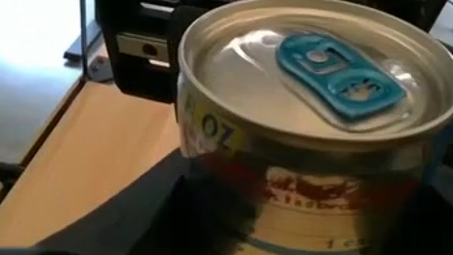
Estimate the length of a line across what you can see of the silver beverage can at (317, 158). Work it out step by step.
Actual span ≈ 4.3 cm
Edges: (189, 158), (431, 158)
Span in pixels = 431 - 189 = 242 px
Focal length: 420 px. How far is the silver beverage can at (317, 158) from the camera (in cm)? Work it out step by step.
Distance from the camera = focal length · actual span / span in pixels = 420 · 4.3 / 242 = 7.5 cm
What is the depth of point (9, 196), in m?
0.380
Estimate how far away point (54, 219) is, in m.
0.369
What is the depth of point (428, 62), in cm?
8.6
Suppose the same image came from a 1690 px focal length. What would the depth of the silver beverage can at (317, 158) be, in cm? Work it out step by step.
Distance from the camera = focal length · actual span / span in pixels = 1690 · 4.3 / 242 = 30.0 cm
